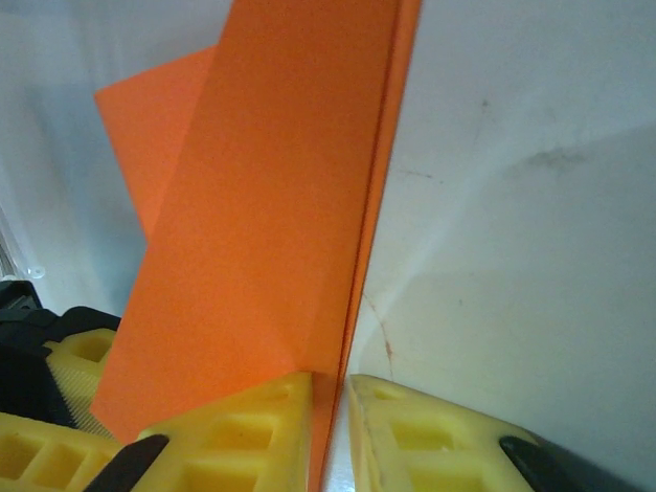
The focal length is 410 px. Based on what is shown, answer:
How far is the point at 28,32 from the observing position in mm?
159

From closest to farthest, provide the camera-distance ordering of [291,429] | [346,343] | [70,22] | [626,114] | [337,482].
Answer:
1. [626,114]
2. [291,429]
3. [346,343]
4. [337,482]
5. [70,22]

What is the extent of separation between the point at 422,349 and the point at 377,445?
1.9 cm

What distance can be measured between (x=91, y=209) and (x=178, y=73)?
0.109 m

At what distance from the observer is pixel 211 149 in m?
0.083

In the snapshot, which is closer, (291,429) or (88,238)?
(291,429)

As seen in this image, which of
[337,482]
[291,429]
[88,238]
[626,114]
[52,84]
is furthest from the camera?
[88,238]

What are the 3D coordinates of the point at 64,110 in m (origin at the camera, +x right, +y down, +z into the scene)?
(-0.104, -0.054, 0.161)

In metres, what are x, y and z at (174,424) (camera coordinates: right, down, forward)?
(-0.026, 0.030, 0.068)

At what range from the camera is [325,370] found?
0.091 m

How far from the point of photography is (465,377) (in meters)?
0.069

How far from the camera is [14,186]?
0.282 metres

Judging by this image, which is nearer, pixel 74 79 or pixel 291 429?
pixel 291 429

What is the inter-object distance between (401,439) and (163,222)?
6.8cm

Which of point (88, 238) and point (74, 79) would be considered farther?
point (88, 238)

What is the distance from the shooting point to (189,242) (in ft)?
0.305

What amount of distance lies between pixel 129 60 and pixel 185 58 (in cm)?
2.9

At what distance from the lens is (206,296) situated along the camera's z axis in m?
0.096

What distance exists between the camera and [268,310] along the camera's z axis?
90 mm

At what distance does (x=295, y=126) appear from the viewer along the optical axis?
7.2cm

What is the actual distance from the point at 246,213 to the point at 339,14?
0.133 ft

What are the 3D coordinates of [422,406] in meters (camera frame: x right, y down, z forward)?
(0.017, 0.029, 0.074)
